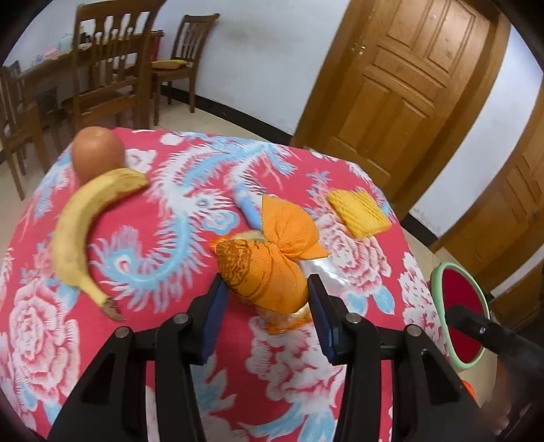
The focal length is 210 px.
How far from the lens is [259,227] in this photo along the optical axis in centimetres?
20.4

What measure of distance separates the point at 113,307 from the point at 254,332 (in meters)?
0.113

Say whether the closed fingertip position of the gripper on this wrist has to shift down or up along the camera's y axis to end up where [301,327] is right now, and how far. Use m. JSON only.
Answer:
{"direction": "down", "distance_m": 0.052}

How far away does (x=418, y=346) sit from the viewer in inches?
2.08

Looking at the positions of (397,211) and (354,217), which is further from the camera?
(397,211)

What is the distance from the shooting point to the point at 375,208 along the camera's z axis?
0.942 ft

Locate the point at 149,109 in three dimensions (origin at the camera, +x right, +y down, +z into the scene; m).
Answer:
(-0.764, -0.727, 1.005)

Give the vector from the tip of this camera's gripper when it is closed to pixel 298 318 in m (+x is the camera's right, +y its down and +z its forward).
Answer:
(0.022, 0.039, 0.022)

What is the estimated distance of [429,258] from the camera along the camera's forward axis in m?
1.201

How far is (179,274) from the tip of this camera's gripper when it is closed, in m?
0.083

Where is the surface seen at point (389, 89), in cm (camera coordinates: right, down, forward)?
(79.9, -91.5, 101.8)

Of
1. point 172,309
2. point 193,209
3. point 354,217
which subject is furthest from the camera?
point 354,217

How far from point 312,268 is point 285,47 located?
1.451 meters

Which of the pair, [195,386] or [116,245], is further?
[116,245]

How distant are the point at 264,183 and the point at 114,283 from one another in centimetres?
20.9

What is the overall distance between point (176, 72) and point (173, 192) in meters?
1.475

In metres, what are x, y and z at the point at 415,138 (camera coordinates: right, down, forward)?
(1.002, -0.603, 1.103)

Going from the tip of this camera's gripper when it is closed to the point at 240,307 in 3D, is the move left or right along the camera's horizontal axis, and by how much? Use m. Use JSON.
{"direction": "left", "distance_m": 0.024}

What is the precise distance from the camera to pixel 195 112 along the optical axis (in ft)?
5.053

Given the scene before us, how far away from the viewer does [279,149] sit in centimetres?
34.3

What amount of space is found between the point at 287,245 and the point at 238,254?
0.030 meters

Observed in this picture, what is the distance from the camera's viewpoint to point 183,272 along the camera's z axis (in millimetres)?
164

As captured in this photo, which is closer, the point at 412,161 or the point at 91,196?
the point at 91,196

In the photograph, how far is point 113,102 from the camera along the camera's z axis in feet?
2.036

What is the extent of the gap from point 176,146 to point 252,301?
25.8 centimetres

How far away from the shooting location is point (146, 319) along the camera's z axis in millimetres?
128

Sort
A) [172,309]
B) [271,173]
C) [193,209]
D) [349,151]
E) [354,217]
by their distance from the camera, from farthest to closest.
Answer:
[349,151]
[271,173]
[354,217]
[193,209]
[172,309]
